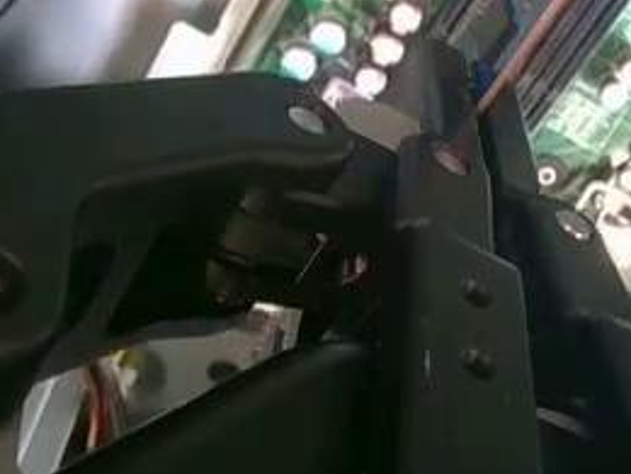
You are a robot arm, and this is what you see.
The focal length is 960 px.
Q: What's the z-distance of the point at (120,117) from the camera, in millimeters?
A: 96mm
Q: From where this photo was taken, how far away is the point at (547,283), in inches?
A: 4.3in
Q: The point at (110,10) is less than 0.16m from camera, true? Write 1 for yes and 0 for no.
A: 0
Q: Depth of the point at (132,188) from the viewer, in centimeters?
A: 9.0cm
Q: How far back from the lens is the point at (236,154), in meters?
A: 0.100m
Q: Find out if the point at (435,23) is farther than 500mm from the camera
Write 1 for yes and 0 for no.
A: 0
